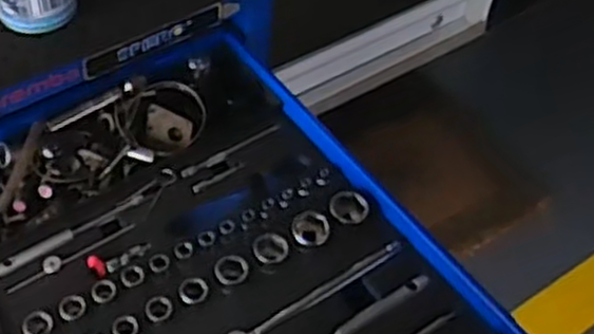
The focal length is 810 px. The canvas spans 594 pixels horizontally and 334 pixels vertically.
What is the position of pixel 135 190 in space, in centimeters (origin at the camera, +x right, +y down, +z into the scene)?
(-13.0, 1.9, 64.5)

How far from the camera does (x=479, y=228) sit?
1.69 meters

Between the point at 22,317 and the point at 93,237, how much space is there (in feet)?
0.28

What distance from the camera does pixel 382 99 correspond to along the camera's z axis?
1790 mm

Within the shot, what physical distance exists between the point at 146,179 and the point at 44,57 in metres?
0.12

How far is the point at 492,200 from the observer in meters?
1.69

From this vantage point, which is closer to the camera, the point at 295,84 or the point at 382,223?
the point at 382,223

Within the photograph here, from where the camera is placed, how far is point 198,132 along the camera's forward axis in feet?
2.22

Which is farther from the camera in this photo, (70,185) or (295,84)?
(295,84)

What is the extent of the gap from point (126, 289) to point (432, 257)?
8.87 inches

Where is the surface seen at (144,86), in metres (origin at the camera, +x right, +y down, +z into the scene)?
(-0.130, -0.068, 0.676)

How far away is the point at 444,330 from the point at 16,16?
0.39 metres

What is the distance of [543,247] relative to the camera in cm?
169.0

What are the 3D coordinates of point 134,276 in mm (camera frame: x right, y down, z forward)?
(-118, 79, 587)

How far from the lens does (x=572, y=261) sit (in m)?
1.69

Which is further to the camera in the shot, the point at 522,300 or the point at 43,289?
the point at 522,300

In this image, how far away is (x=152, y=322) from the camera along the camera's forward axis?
564 mm

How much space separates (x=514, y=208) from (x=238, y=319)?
1.19 m

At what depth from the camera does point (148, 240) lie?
614 mm

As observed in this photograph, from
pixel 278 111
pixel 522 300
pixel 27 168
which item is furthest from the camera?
pixel 522 300

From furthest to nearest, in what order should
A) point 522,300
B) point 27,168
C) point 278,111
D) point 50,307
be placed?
1. point 522,300
2. point 278,111
3. point 27,168
4. point 50,307

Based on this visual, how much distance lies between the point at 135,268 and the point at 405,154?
3.966 feet

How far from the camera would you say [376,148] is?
1767mm
